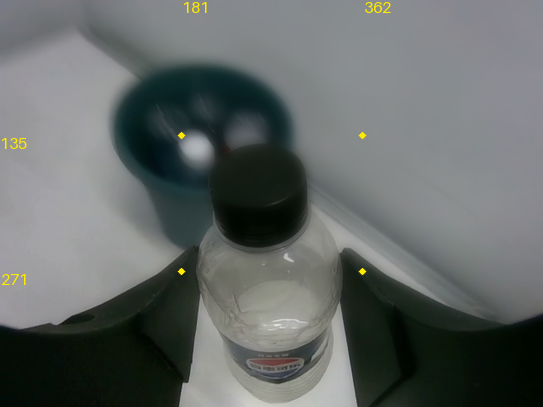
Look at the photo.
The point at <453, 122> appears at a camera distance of 49.3 centimeters.
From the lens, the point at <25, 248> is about 54.2 centimeters away.
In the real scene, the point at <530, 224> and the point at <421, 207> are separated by 16.7 centimeters, point to point.
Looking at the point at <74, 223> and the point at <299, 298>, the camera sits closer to the point at <299, 298>.
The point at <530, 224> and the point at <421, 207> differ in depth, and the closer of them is the point at <530, 224>.
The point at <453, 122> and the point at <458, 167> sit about 7.9 centimeters from each other.
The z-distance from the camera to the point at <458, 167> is 53.1 centimeters.
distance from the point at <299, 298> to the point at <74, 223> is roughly 58.7 centimeters
